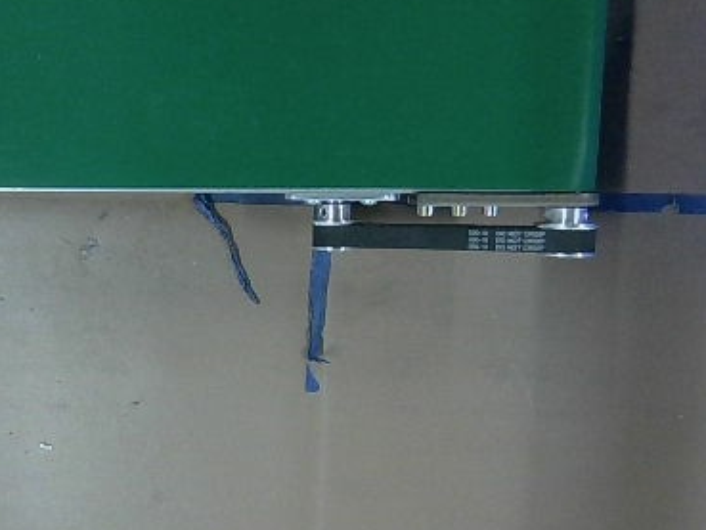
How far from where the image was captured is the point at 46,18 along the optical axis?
1.199 ft

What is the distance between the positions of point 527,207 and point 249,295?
146 millimetres

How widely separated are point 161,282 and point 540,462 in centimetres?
22.3

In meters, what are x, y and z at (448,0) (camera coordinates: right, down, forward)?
(0.039, -0.109, 0.384)

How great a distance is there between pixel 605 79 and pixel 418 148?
13.2 cm

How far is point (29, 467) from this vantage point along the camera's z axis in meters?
0.450

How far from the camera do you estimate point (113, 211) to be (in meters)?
0.444

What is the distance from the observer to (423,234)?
403 millimetres

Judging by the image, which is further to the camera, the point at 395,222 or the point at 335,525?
the point at 335,525

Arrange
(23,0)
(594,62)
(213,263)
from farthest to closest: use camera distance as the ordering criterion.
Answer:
(213,263)
(594,62)
(23,0)

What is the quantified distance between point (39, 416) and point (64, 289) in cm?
6.8

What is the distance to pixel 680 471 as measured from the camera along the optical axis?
19.32 inches

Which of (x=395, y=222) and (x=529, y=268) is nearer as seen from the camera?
(x=395, y=222)

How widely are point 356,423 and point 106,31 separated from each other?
9.08 inches

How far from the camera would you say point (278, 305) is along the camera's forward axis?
457mm

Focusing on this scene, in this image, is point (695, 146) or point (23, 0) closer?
point (23, 0)

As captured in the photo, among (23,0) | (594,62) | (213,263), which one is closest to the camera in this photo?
(23,0)

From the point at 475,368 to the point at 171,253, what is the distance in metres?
0.169

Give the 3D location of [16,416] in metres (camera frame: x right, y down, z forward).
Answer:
(-0.175, 0.078, 0.447)

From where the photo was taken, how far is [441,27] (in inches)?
15.15

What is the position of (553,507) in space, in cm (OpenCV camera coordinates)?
(10.9, 13.2, 48.5)

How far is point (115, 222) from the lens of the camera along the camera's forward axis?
0.444m

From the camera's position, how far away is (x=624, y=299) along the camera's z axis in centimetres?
47.8
